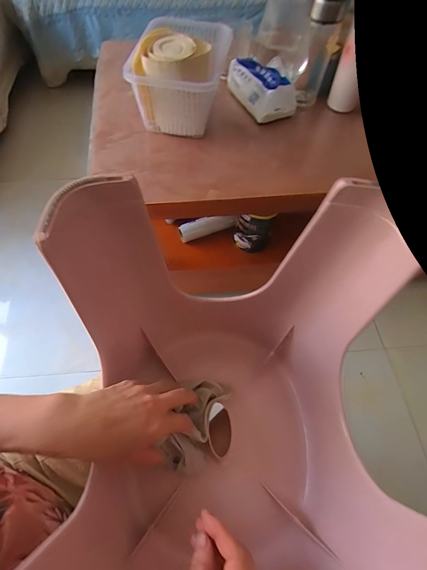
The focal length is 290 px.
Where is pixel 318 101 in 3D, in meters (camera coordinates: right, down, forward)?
(0.241, -0.421, 0.714)

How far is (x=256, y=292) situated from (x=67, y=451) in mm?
267

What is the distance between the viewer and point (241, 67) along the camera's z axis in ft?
2.186

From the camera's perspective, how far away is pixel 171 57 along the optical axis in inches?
20.58

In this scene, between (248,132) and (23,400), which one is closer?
(23,400)

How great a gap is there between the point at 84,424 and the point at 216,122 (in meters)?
0.675

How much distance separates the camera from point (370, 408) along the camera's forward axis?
902 millimetres

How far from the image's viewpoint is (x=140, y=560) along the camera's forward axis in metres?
0.272

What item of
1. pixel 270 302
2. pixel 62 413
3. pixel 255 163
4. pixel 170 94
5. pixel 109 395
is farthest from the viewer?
pixel 255 163

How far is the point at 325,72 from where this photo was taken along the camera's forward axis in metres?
0.684

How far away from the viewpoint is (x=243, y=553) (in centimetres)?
21.8

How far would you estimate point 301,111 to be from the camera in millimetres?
735

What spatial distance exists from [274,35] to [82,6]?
97.0 centimetres

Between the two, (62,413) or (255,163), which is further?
(255,163)

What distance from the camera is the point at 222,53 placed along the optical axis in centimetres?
62.1

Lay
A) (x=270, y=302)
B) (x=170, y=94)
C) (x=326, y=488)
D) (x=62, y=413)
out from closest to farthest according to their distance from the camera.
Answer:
(x=62, y=413) → (x=326, y=488) → (x=270, y=302) → (x=170, y=94)

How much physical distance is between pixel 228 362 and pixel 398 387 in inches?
28.28

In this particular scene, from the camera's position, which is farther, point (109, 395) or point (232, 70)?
point (232, 70)

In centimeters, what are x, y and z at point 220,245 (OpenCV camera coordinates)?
(1.6, -10.5, 81.0)

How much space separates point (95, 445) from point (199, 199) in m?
0.435

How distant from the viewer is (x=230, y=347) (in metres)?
0.441

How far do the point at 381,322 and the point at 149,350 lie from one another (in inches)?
32.62

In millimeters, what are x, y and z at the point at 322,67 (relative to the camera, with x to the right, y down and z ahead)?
(236, -472, 683)
